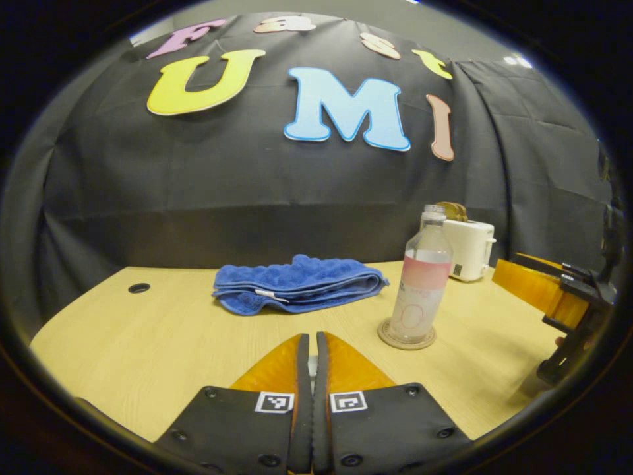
Of the spot at pixel <171, 319> and the spot at pixel <404, 154>, the lower depth value goes to the spot at pixel <171, 319>.
Looking through the camera, the spot at pixel <337, 388> is about 0.072m away.
Judging by eye, the spot at pixel <448, 238> is 0.503m from the camera.
From the lens, the spot at pixel <196, 208> is about 0.482m away.
The camera sees the spot at pixel <149, 209> at a depth of 0.444m.
The spot at pixel <275, 159> sits 0.511m from the camera.
The actual distance between the spot at pixel <171, 319> and the spot at pixel <337, 388> is close to 0.362m.
